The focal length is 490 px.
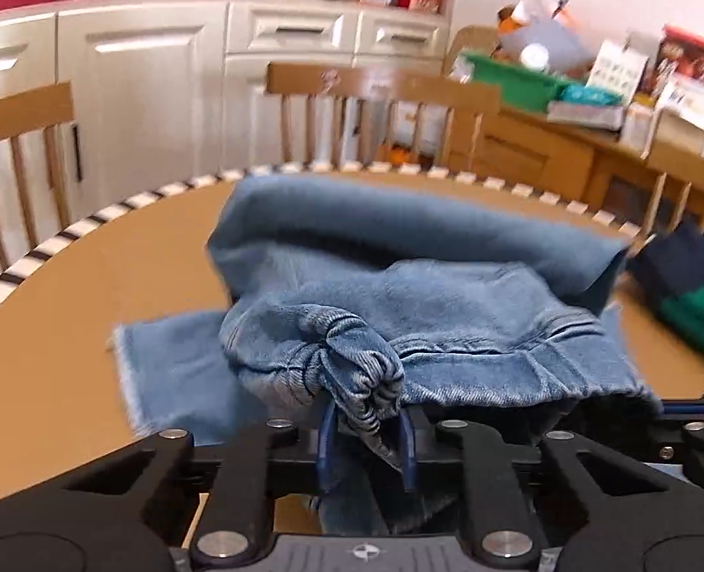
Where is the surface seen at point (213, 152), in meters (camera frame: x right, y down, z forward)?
(-0.371, -0.356, 1.240)

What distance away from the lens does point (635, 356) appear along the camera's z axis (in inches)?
15.62

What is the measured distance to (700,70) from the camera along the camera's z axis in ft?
2.75

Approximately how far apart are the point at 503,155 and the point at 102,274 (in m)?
1.02

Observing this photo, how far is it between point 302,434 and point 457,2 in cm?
182.8

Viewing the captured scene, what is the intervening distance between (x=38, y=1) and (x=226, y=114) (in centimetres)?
59.7

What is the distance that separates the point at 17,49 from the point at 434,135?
1105 mm

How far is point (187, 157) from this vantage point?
119.1 cm

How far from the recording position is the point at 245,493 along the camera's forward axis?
7.3 cm

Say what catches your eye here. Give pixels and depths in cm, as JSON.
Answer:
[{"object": "round brown table", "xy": [36, 353], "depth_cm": 31.6}]

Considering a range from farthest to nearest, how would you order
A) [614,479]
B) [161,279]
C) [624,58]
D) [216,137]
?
1. [216,137]
2. [624,58]
3. [161,279]
4. [614,479]

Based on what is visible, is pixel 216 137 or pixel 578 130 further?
pixel 216 137

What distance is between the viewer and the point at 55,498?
2.49 inches

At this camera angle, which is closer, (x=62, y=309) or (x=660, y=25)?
(x=62, y=309)

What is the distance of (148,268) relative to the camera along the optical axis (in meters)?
0.43

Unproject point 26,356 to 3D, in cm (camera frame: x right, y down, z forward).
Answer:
(-24.9, 5.4, 31.1)

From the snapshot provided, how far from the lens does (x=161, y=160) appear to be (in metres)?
1.15

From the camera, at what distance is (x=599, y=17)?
1.19m
